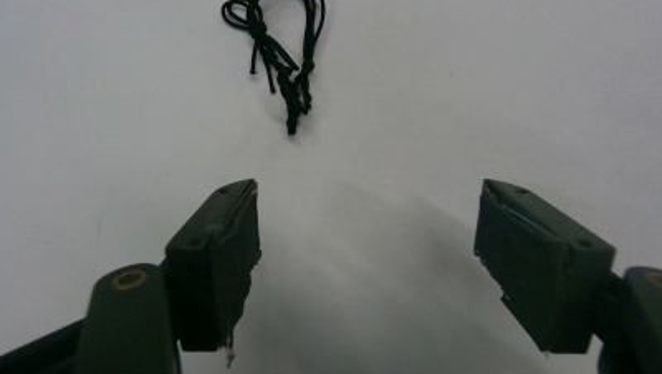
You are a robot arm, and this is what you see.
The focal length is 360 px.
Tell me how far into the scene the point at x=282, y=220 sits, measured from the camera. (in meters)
Its depth is about 0.131 m.
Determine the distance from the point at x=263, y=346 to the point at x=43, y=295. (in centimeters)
I'd say 8.4 cm.
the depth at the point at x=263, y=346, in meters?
Maybe 0.121 m.
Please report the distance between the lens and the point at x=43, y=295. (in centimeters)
About 13.2 cm from the camera.
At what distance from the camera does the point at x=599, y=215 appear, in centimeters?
Close to 12.1 cm.
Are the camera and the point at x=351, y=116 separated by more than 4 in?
yes
